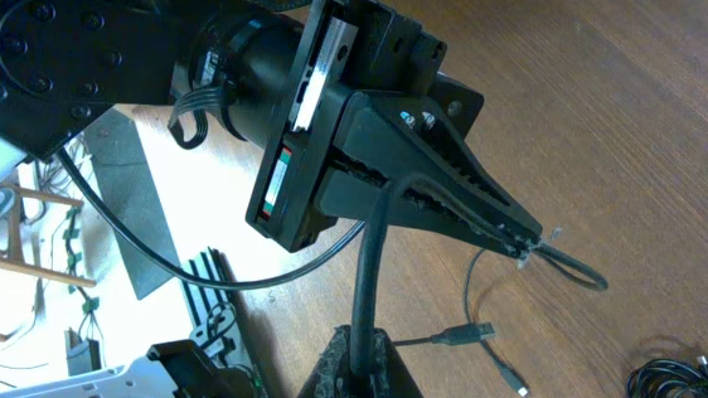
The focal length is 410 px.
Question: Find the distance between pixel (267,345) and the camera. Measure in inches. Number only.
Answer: 20.4

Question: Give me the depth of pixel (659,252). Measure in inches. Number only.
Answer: 16.4

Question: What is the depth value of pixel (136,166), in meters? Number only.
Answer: 1.858

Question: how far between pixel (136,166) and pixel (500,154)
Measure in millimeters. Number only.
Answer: 1783

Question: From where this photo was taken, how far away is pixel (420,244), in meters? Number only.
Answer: 0.500

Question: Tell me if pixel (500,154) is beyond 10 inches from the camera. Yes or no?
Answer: Yes

